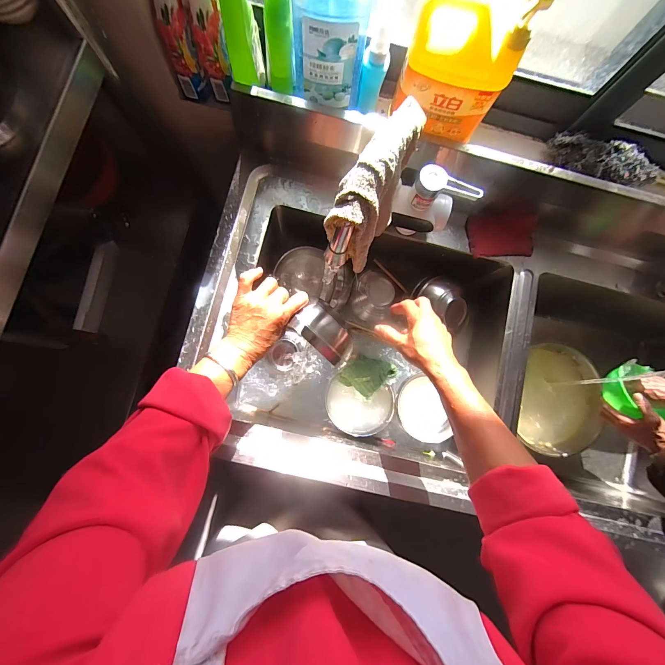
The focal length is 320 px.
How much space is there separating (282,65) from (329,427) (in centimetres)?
66.2

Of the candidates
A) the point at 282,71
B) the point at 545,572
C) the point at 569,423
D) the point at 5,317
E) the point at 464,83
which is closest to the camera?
the point at 545,572

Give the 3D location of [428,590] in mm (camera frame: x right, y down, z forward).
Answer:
(78, 210, 259)

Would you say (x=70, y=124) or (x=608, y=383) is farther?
(x=608, y=383)

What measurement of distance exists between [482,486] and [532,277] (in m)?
0.436

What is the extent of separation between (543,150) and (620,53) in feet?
0.487

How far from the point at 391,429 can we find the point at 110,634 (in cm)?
59.7

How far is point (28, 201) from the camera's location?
0.396 m

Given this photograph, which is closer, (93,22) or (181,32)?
(93,22)

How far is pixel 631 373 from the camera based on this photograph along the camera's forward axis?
2.173ft

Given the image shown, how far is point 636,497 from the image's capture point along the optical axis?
0.786m

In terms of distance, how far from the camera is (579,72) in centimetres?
50.8

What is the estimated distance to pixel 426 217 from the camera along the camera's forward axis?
0.540 m

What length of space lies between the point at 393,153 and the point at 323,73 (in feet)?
0.906

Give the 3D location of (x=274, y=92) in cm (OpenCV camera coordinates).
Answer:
(-9.4, -39.1, 51.9)

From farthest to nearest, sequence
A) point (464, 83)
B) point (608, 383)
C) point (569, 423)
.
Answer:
point (569, 423)
point (608, 383)
point (464, 83)

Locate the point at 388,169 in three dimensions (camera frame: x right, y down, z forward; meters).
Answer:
(0.058, -0.168, 0.327)

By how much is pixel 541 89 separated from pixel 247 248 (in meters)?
0.579

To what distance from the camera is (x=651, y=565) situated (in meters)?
1.257

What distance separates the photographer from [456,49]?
41.5 cm

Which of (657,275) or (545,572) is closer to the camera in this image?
(545,572)

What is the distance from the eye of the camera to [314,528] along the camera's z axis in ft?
2.174

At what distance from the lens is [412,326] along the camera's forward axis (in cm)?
48.0
